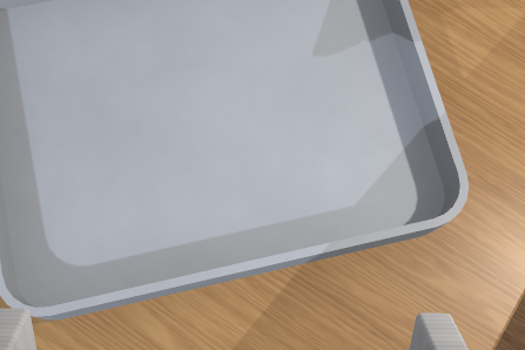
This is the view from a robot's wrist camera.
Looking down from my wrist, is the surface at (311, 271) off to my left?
no
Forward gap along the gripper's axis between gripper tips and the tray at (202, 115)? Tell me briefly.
I'd say 19.9 centimetres.
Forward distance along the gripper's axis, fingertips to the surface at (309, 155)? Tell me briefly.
The surface at (309, 155) is 18.4 centimetres ahead.
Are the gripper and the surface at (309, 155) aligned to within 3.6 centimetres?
no
